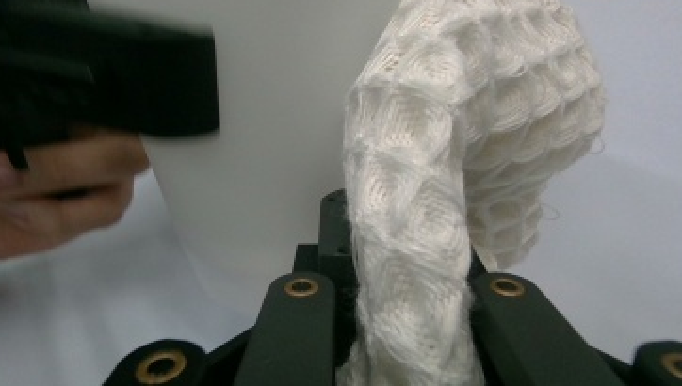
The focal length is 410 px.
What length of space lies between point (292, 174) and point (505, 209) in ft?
0.20

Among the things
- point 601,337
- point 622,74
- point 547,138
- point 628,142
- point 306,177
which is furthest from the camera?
point 622,74

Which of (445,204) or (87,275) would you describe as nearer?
(445,204)

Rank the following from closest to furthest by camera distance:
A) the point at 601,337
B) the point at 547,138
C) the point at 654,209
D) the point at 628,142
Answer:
the point at 547,138, the point at 601,337, the point at 654,209, the point at 628,142

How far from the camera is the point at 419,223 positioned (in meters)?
0.07

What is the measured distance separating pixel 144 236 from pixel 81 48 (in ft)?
0.64

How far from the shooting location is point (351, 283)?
0.277 feet

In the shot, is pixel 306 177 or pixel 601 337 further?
pixel 601 337

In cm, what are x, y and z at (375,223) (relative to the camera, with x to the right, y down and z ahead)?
(0.6, 0.5, 7.0)

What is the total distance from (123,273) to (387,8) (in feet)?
0.70

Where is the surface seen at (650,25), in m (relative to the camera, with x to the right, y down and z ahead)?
(0.217, -0.117, 0.284)

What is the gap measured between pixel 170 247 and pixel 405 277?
0.671 feet

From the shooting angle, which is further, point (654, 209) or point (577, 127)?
point (654, 209)

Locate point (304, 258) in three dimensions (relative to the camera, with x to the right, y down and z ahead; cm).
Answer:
(-0.8, 1.5, 9.1)

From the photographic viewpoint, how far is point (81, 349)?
201 millimetres

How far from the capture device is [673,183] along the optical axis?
187 millimetres

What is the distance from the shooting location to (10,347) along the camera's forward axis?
21.3 centimetres

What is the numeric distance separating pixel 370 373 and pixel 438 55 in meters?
0.06

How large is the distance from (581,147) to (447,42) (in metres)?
0.05

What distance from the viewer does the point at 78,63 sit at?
0.08 m

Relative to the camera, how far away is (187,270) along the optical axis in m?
0.22

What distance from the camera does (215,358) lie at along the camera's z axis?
0.07 m

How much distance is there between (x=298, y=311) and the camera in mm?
68
